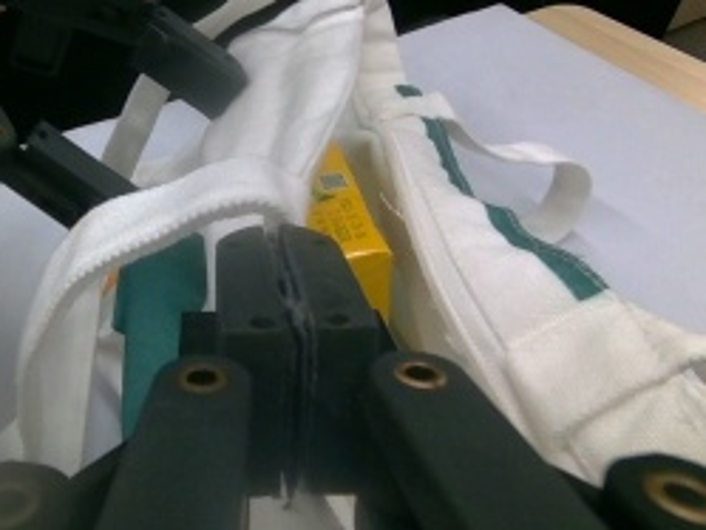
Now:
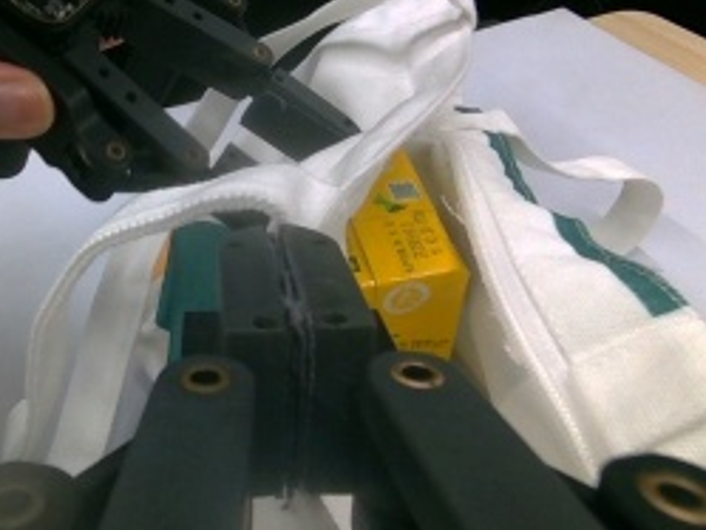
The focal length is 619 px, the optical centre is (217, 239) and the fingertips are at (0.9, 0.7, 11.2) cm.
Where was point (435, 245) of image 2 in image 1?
[359, 230]
